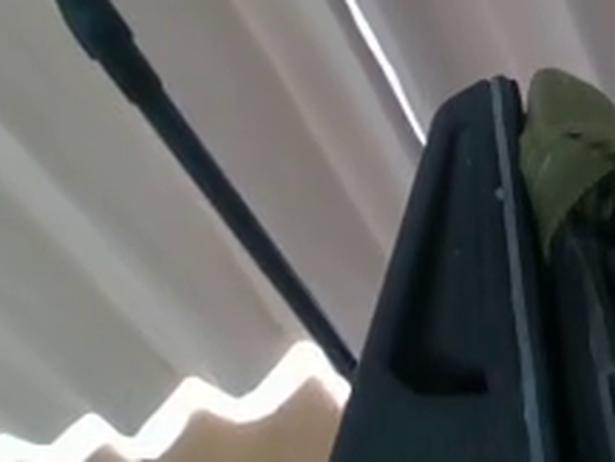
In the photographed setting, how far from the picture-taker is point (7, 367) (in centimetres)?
137.8

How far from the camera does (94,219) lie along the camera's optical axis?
115.6 centimetres

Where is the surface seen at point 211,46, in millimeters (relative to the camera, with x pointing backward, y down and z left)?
(-951, -189, 96)

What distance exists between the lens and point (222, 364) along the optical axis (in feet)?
4.544

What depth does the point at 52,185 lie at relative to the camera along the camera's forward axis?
1113mm

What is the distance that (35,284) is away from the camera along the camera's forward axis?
1240 millimetres

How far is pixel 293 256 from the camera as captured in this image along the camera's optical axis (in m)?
1.185

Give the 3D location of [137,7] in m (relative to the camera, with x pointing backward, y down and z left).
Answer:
(-0.905, -0.217, 0.161)

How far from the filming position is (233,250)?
1191 millimetres

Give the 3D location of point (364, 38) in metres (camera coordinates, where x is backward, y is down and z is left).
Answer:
(-0.943, -0.200, -0.058)

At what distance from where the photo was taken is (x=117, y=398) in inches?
56.07

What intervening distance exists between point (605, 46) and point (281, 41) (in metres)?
0.344

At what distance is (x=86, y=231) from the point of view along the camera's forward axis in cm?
117.0
